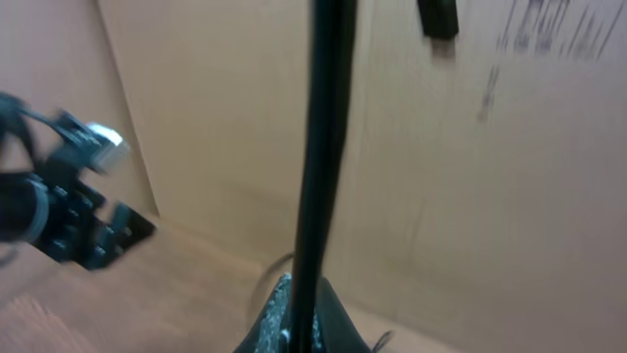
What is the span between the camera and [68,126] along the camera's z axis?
1.032 feet

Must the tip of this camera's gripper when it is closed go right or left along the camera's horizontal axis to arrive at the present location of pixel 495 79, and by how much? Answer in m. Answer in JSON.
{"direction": "right", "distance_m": 0.253}

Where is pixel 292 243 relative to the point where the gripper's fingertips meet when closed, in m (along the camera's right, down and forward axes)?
(-0.046, 0.139, 0.712)

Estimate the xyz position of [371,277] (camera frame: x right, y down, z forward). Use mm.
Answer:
(140, 236, 726)

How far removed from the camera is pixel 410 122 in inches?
20.24

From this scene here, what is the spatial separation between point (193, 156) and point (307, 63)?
444mm

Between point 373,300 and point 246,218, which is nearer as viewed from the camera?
point 373,300

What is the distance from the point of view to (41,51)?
74.1cm

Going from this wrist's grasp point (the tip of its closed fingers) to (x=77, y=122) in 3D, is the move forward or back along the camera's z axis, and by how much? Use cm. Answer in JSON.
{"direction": "forward", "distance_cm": 22.4}

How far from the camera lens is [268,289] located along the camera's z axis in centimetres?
81.5

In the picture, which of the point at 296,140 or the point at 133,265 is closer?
the point at 296,140

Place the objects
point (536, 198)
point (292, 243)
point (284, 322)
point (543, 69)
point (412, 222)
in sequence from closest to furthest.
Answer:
point (284, 322), point (543, 69), point (536, 198), point (412, 222), point (292, 243)

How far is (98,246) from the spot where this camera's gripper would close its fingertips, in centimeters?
29.9

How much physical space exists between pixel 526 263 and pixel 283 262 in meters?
0.556

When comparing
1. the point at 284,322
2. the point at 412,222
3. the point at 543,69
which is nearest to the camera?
the point at 284,322

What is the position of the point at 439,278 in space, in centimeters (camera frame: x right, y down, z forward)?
(25.9, 20.9, 63.5)

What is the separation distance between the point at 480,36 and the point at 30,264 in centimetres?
113.9

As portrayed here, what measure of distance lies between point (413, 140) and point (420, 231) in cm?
18.7

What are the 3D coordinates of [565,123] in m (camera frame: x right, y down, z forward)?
(0.336, -0.068, 0.414)

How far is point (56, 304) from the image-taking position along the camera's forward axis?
0.791 meters

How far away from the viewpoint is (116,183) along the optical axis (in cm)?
100.1

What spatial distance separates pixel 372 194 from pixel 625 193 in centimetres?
35.8

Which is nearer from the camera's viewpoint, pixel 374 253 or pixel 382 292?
pixel 374 253

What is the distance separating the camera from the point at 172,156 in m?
0.885

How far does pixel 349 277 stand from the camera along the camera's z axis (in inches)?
29.98

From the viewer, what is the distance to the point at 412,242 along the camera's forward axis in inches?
24.58

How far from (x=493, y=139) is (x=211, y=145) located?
60.5cm
